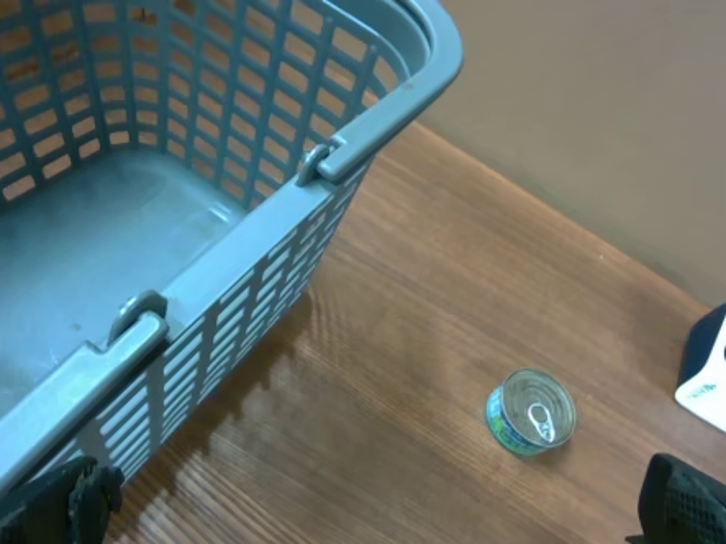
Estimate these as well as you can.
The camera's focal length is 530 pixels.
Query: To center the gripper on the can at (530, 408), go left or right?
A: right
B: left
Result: A: right
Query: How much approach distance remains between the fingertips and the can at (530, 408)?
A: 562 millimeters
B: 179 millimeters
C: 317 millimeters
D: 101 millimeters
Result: C: 317 millimeters
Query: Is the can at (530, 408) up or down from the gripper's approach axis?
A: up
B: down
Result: B: down
